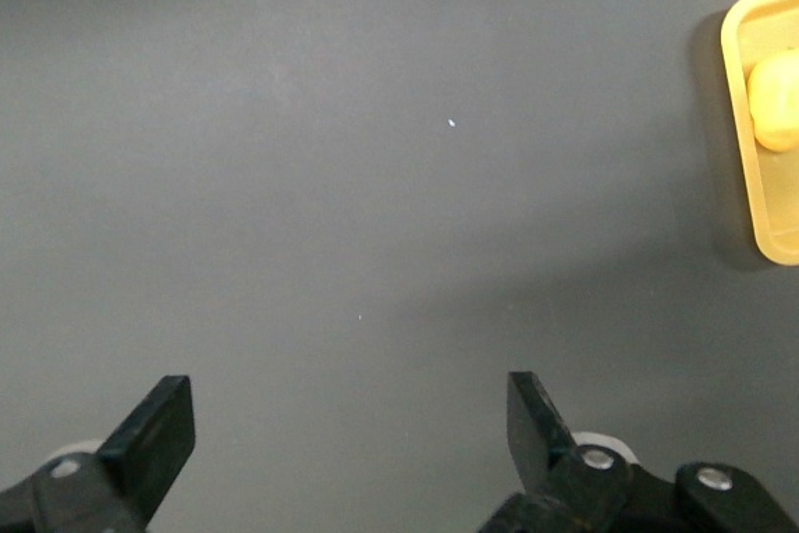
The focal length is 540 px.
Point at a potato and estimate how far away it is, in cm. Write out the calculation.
Location: (785, 99)
Opposite edges: (780, 52), (796, 147)
Size in pixels = √((796 - 780)² + (147 - 52)²) = 96 px
True size ≈ 8.7 cm
Distance = focal length × true size / size in pixels = 540 × 8.7 / 96 = 48.9 cm
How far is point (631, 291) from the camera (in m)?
0.564
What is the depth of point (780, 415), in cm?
57.9
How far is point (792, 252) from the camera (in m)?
0.527
